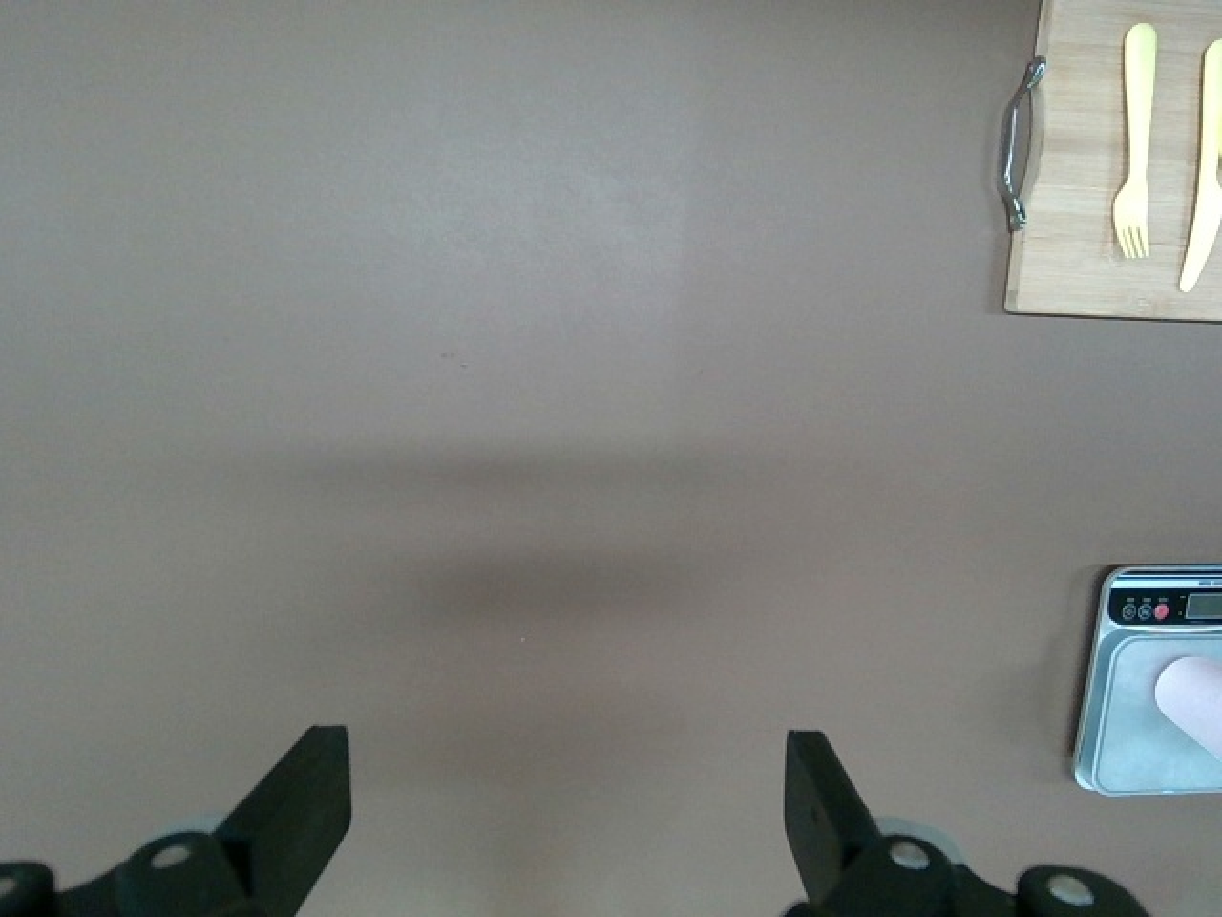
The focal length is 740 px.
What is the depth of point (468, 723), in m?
0.58
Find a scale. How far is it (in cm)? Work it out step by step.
Location: (1159, 612)
Endpoints: (1148, 566), (1148, 793)
Apparent size = 793 − 566 = 227 px
Physical size ≈ 19.7 cm
Depth = focal length × physical size / apparent size = 740 × 19.7 / 227 = 64.2 cm
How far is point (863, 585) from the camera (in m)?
0.59
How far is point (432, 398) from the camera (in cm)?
53.3
